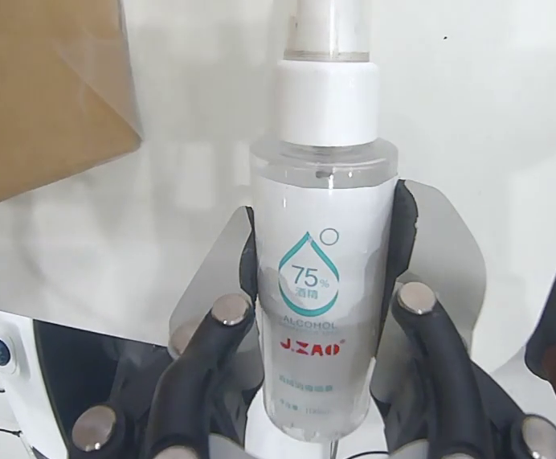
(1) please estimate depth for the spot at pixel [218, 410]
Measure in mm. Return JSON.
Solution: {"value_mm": 76}
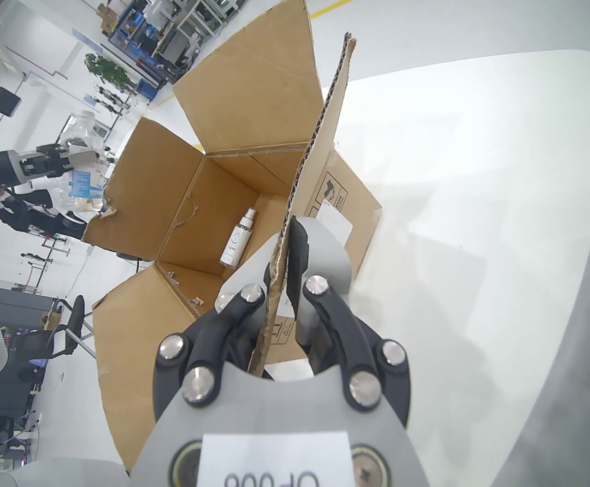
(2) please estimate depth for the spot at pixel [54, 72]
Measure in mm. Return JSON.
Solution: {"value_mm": 4309}
